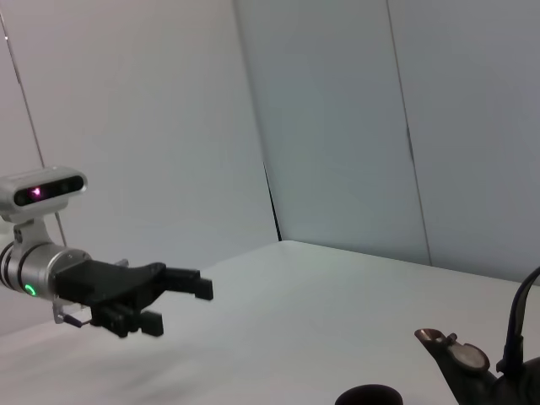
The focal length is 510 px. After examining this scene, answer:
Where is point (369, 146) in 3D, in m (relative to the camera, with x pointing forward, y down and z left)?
(0.785, -0.088, -0.145)

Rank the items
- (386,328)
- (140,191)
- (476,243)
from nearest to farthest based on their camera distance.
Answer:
(386,328) < (476,243) < (140,191)

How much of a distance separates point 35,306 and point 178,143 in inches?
14.41

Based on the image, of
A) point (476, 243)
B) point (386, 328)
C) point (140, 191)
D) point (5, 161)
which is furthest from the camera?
point (140, 191)

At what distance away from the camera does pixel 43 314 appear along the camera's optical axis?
848 millimetres

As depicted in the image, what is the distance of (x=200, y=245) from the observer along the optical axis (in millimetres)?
985

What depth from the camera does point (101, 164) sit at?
2.907ft

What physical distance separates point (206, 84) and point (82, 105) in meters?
0.23

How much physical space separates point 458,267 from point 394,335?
0.690 feet

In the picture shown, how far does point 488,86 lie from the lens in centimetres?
59.4

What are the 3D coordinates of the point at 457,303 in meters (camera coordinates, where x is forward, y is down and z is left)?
(0.603, 0.117, -0.213)

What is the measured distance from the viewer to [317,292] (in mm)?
727

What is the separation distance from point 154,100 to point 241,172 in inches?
8.48

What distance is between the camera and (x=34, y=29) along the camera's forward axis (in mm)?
820

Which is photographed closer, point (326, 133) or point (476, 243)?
point (476, 243)

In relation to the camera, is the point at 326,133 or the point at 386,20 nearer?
the point at 386,20

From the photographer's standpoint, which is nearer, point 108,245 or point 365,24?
point 365,24

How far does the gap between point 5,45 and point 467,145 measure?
0.70 m

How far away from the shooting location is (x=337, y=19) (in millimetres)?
762

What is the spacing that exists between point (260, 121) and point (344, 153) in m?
0.24

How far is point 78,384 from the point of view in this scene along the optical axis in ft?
1.94

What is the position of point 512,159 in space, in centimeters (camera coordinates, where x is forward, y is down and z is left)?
(59.7, -5.1, -27.4)

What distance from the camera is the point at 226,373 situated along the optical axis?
54.2 centimetres
